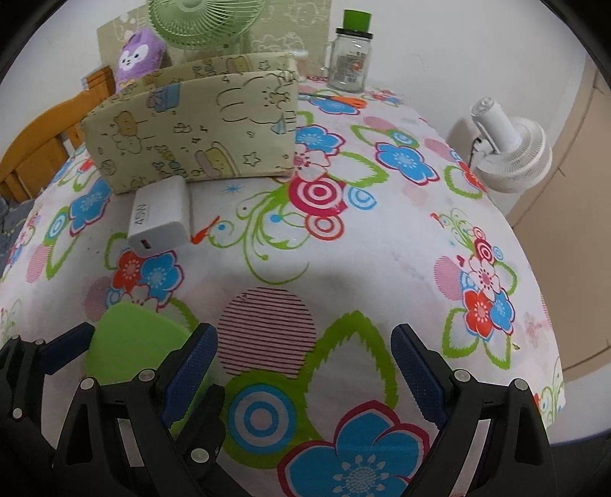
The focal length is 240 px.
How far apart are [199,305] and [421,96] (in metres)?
0.74

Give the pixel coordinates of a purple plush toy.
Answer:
(139, 57)

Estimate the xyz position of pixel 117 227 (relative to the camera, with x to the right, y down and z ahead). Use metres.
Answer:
(-0.171, -0.031, 0.165)

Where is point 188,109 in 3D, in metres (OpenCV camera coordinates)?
(-0.084, -0.110, 0.128)

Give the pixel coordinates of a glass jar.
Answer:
(351, 57)

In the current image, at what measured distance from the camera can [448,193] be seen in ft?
0.70

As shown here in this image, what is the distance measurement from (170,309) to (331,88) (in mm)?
482

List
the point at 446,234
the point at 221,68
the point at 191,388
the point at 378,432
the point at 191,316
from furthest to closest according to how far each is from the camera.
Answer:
the point at 221,68 > the point at 446,234 > the point at 191,316 > the point at 378,432 > the point at 191,388

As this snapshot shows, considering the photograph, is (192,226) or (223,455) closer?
(223,455)

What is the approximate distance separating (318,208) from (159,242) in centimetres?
12.5

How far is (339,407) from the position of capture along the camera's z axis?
0.357 feet

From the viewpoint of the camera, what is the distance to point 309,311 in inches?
5.46

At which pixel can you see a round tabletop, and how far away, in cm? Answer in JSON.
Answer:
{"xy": [400, 245], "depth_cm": 17.0}

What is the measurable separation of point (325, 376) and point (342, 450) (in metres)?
0.05

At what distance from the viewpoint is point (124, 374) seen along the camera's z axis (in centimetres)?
9.8

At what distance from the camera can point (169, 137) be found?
145 millimetres

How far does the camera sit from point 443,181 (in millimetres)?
228

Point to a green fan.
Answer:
(202, 18)

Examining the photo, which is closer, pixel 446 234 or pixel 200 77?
pixel 446 234

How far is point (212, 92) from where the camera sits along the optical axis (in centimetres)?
12.2

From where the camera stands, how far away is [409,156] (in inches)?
9.73
